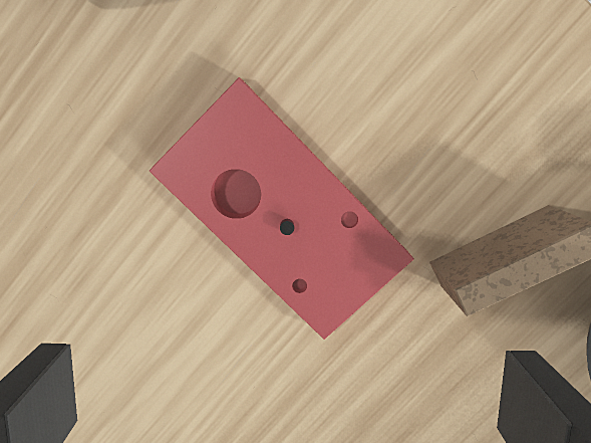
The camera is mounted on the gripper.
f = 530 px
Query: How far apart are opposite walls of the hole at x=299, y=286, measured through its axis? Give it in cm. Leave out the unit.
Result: 0.9
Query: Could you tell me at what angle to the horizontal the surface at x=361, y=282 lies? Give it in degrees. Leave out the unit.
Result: 0
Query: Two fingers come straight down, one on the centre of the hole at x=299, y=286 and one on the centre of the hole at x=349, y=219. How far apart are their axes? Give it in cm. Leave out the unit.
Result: 4.8
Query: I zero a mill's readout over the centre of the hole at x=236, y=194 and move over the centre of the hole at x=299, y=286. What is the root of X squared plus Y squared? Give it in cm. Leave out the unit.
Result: 6.4
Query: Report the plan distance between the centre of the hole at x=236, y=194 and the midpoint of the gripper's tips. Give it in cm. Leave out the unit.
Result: 3.1
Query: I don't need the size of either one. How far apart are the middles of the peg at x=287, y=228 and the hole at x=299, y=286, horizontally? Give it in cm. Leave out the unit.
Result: 3.6
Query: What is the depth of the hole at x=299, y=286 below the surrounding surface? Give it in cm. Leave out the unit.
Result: 0.7
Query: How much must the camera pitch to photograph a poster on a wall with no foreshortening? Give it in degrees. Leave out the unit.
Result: 77
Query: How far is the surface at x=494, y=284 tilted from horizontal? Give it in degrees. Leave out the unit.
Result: 0
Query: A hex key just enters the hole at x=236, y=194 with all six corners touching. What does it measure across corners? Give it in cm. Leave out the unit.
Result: 2.8
